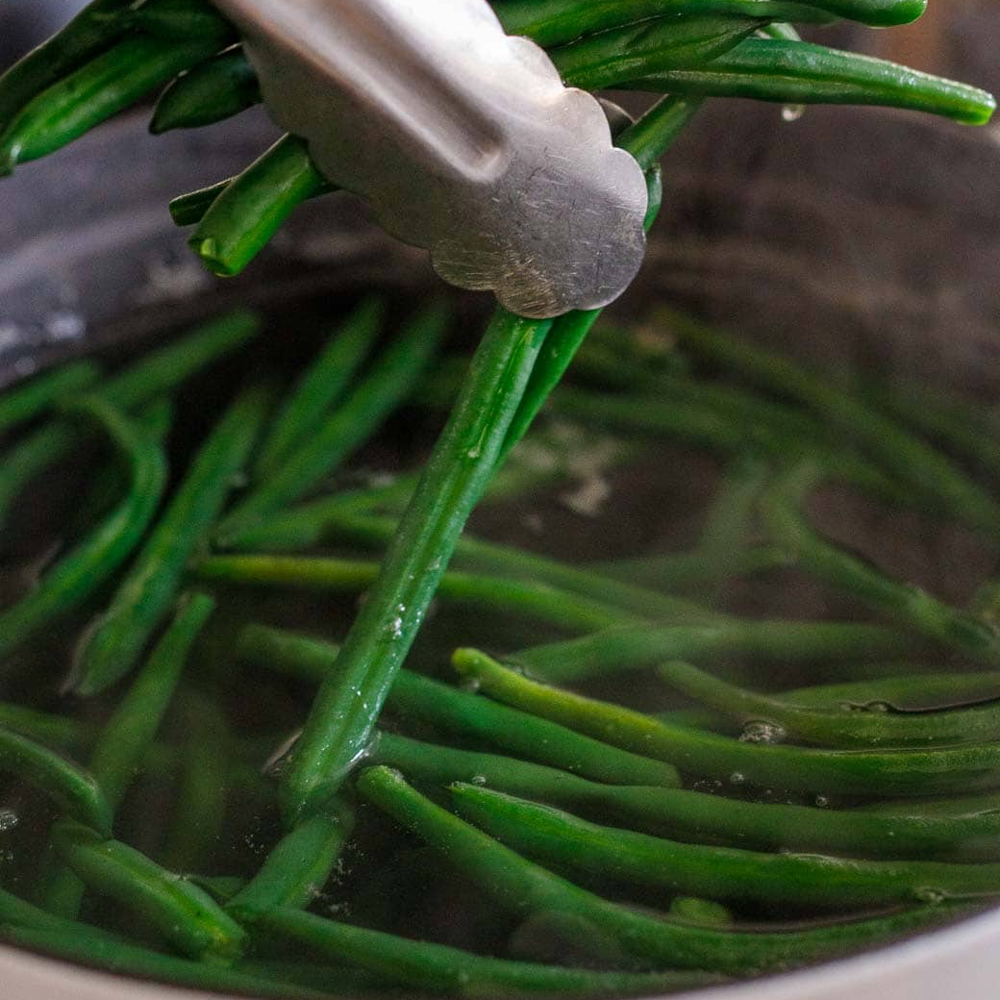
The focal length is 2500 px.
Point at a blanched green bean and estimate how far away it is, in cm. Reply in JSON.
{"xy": [618, 914], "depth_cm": 45.1}
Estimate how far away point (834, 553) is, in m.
0.571
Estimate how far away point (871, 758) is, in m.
0.494
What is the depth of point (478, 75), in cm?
42.4
